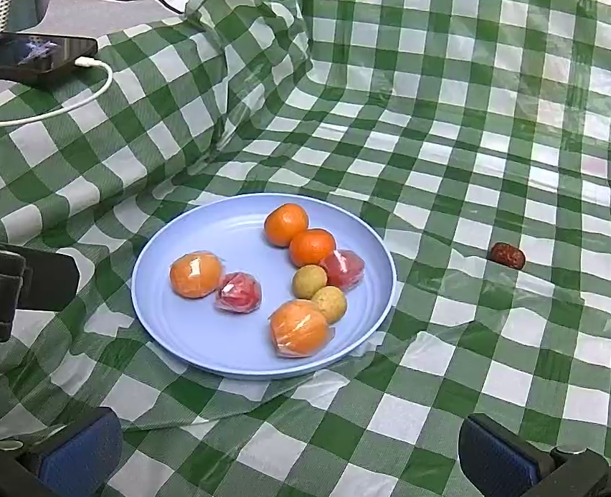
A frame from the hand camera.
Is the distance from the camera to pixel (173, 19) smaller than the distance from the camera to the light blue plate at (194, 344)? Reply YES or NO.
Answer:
NO
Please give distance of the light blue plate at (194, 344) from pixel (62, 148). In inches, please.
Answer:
7.5
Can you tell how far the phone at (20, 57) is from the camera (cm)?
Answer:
39.9
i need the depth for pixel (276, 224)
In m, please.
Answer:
0.444
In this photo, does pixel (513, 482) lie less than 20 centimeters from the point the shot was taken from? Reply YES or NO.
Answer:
YES
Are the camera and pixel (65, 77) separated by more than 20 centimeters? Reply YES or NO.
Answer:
YES
